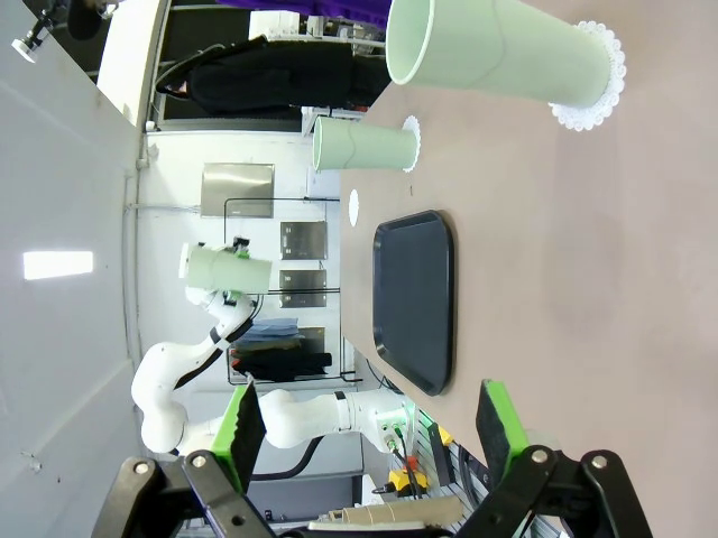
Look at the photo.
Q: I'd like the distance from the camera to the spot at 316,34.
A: 117.1 inches
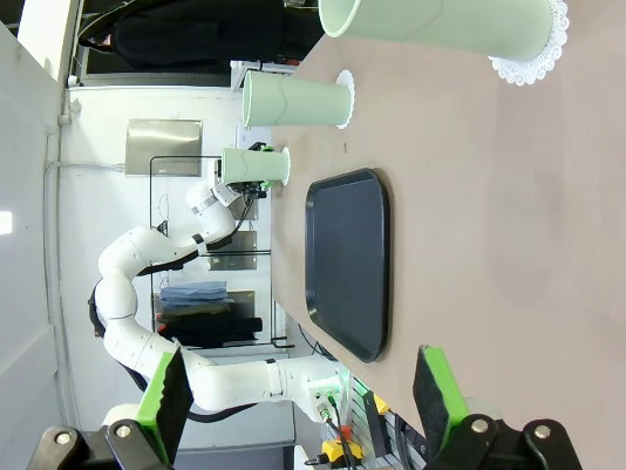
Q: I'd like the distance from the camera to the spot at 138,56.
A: 86.1 inches
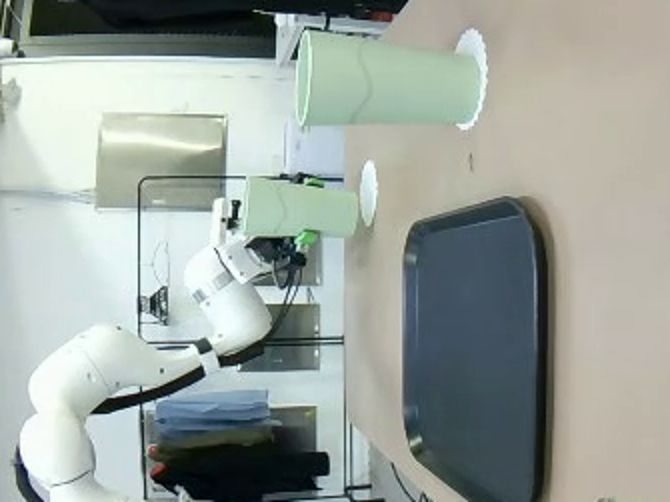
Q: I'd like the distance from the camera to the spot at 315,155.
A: 175.8 inches
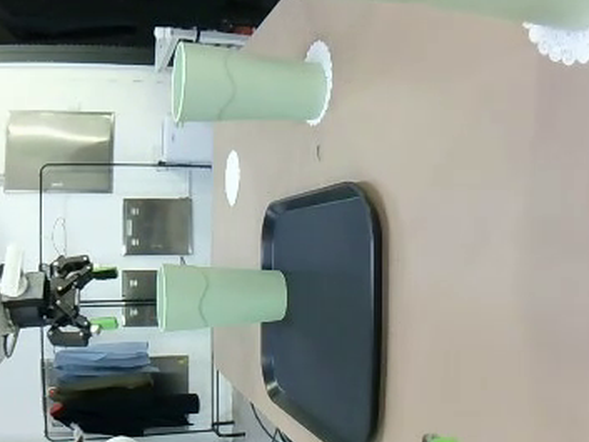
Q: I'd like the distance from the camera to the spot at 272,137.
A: 33.0 inches
